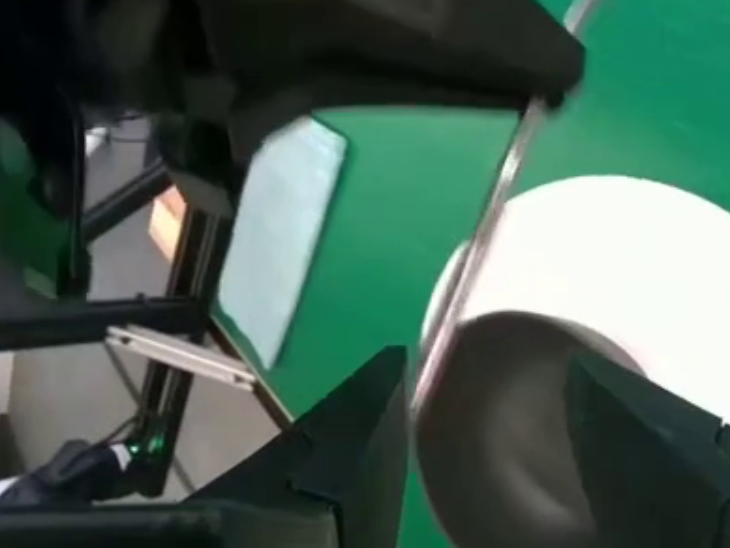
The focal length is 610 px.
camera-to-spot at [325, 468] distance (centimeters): 6.4
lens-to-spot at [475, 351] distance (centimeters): 33.2
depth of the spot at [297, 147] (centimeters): 54.7
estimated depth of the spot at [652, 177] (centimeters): 31.4
